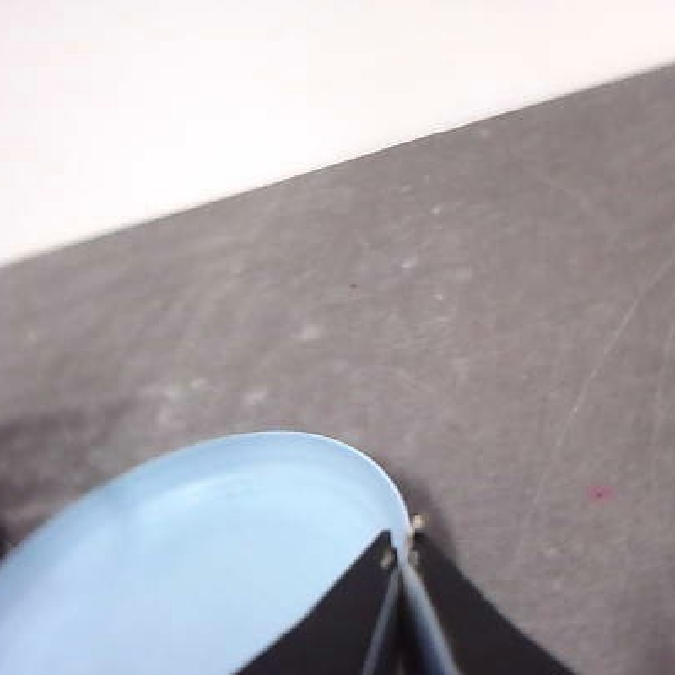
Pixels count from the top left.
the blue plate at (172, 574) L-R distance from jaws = Left 9.7 cm.
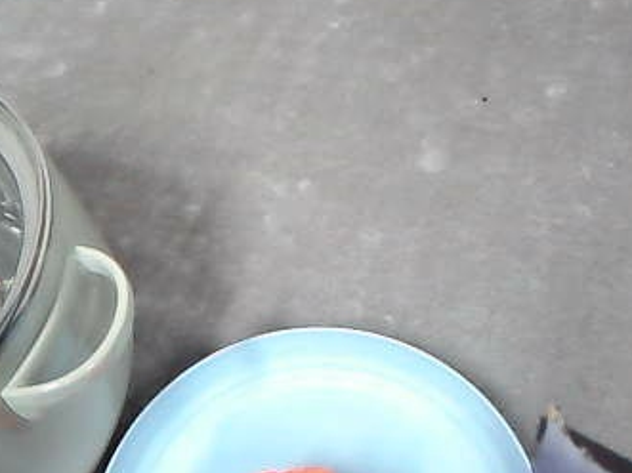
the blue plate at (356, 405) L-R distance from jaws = Right 5.4 cm.
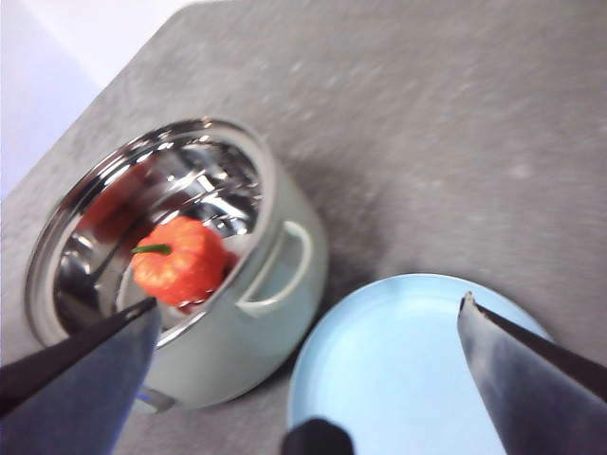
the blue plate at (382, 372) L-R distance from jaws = Right 1.4 cm.
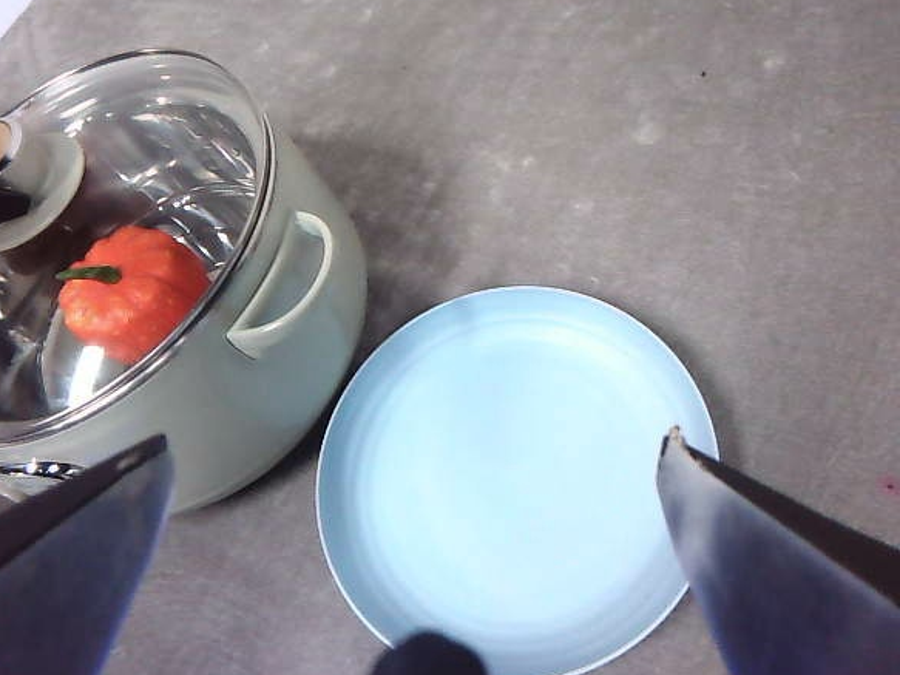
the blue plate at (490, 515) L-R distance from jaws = Right 3.7 cm.
